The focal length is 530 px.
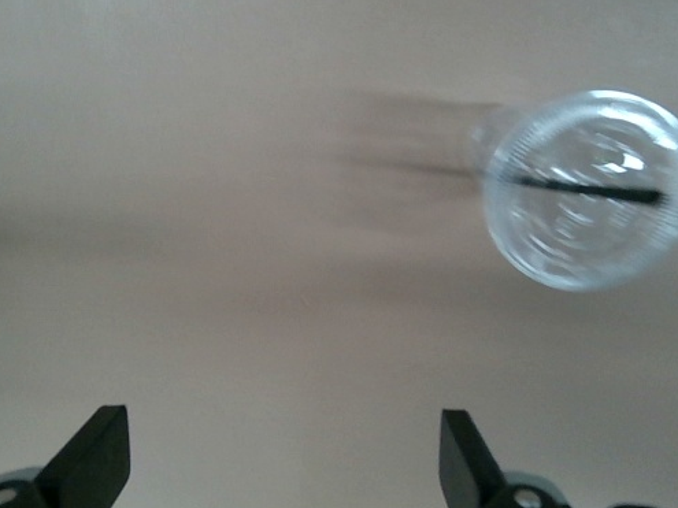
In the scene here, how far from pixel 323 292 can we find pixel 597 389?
249 mm

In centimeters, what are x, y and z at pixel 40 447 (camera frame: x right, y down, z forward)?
(-27.9, 18.0, 49.2)

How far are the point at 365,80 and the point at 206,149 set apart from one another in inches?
5.03

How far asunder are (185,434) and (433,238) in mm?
284

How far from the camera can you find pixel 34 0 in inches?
13.97

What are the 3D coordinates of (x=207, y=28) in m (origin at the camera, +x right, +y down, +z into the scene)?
(-0.092, -0.158, 0.360)

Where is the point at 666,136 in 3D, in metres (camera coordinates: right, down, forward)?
(0.148, -0.053, 0.240)

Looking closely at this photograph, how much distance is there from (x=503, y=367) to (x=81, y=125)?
15.28 inches

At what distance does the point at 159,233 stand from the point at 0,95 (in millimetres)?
153

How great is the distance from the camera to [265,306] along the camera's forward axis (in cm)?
43.6

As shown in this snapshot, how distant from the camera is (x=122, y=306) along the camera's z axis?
0.438 metres

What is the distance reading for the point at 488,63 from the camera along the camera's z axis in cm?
36.7

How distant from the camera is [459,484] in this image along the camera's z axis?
13.0 cm

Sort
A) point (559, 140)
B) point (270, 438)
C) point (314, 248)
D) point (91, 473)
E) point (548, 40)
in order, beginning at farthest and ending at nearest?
point (270, 438), point (314, 248), point (548, 40), point (559, 140), point (91, 473)

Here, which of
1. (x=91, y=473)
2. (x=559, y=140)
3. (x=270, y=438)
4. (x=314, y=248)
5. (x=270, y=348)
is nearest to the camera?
(x=91, y=473)

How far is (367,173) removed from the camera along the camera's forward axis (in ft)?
1.297

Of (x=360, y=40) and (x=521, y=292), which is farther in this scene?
(x=521, y=292)

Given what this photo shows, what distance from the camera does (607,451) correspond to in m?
0.482

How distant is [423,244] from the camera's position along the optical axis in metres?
0.415

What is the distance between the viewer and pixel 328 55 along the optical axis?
366 millimetres

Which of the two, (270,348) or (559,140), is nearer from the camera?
(559,140)

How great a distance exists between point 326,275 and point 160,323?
14.6 centimetres

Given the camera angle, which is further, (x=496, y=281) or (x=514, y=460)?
(x=514, y=460)
